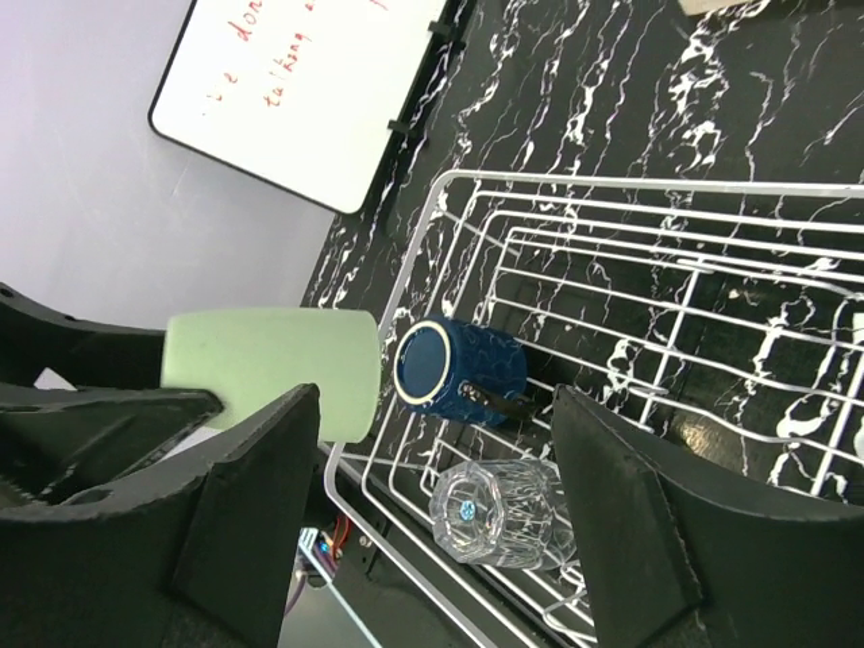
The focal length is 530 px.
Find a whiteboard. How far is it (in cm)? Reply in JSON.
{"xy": [286, 91], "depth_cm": 69.2}
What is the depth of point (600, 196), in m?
0.483
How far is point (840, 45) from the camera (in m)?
0.374
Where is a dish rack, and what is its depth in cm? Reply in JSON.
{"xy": [751, 304], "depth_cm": 37.0}
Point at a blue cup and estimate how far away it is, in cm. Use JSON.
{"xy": [456, 371], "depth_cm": 41.0}
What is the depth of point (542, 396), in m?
0.470
